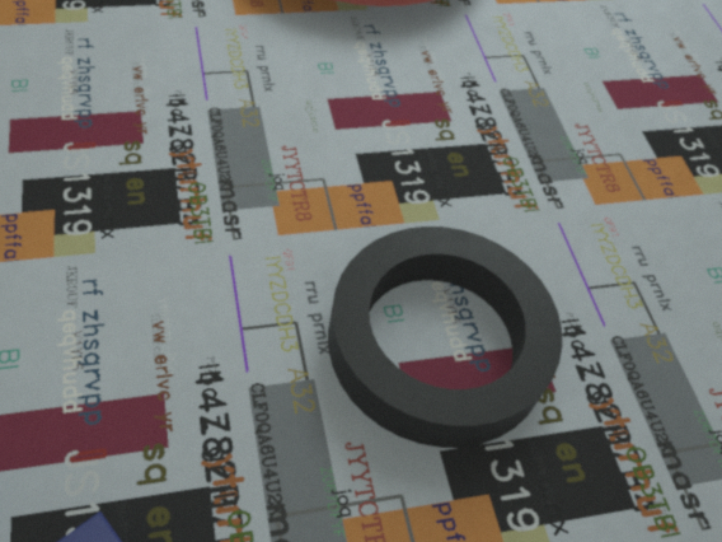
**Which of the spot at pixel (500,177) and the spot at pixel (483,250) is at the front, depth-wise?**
the spot at pixel (483,250)

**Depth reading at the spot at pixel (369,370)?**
370 millimeters

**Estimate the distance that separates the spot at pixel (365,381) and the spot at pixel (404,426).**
28 millimeters

